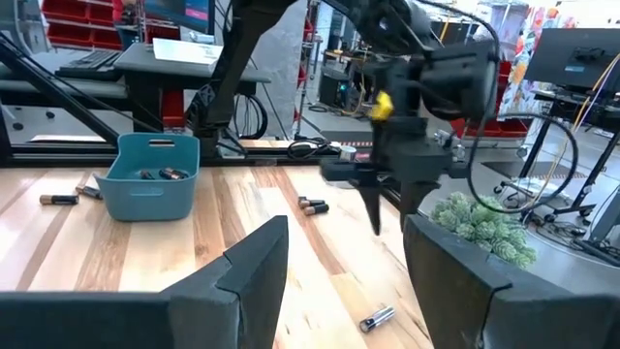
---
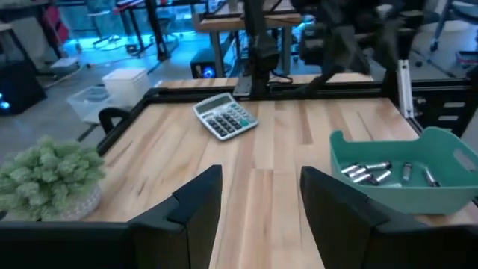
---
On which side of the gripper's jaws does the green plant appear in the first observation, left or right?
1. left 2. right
2
